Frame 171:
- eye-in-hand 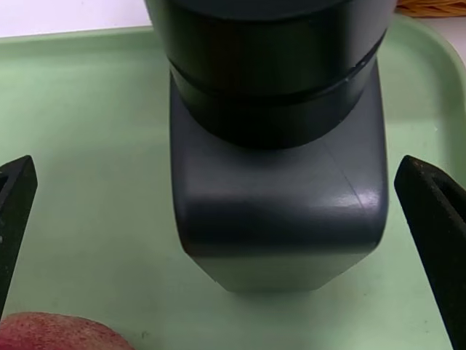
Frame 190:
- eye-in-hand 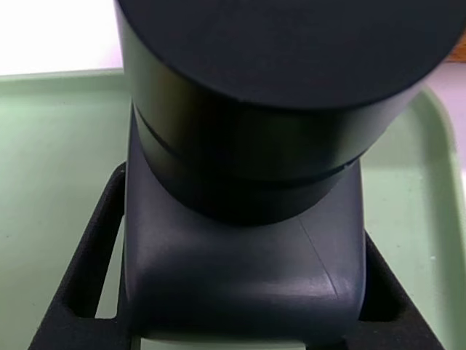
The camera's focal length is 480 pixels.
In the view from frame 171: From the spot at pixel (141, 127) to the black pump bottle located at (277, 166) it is 139 mm.
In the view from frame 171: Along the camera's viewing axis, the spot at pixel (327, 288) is 179 mm out.
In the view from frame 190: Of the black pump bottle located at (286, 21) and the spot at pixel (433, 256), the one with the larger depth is the spot at pixel (433, 256).
